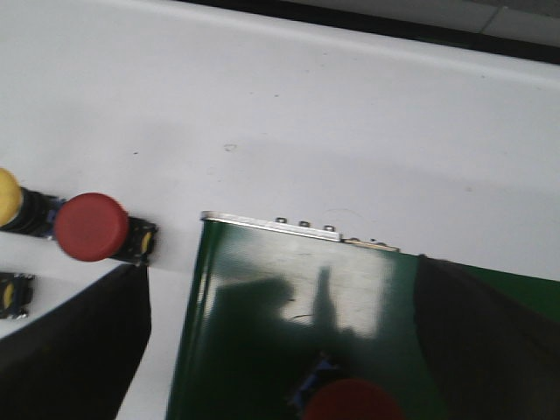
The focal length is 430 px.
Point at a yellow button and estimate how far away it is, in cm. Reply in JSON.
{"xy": [10, 192], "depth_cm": 24.0}
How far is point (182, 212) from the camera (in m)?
0.31
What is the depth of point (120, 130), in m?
0.33
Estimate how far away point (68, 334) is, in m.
0.07
